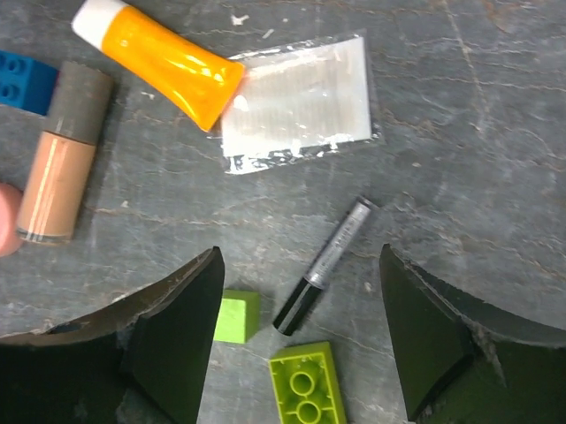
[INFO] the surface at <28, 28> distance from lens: 29 cm
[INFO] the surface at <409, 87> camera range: 21 cm
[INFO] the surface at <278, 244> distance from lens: 23 cm
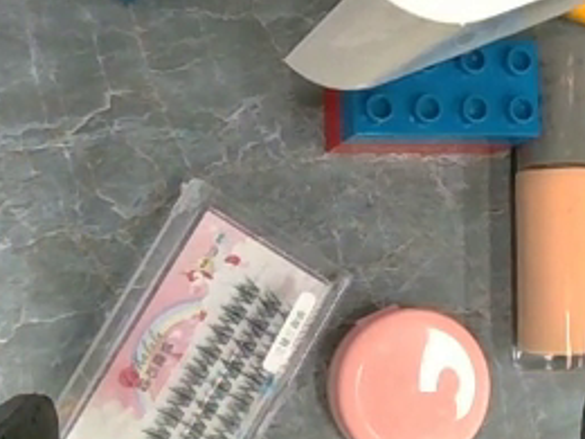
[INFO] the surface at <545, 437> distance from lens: 35 cm
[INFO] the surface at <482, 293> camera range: 35 cm
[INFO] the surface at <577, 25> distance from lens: 36 cm
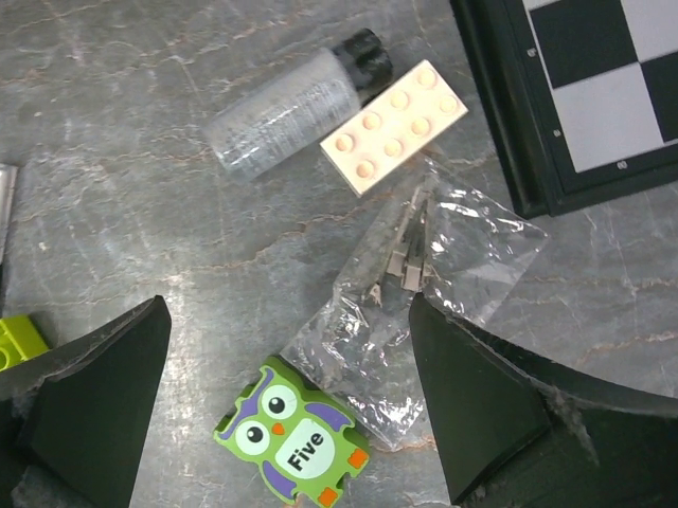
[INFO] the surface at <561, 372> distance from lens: 9 cm
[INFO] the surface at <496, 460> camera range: 9 cm
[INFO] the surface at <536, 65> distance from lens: 20 cm
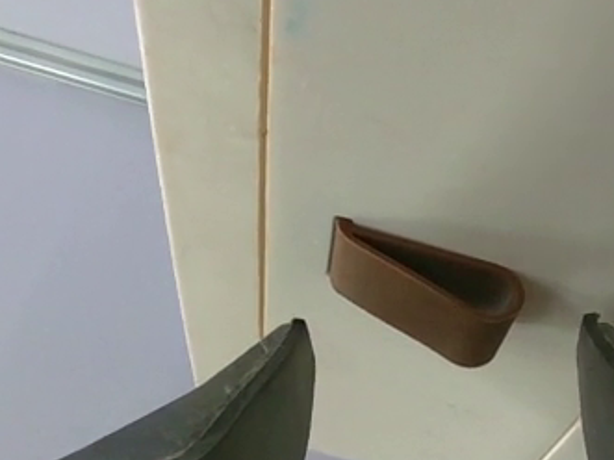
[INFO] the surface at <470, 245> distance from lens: 14 cm
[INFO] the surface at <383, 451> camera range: 24 cm
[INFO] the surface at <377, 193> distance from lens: 14 cm
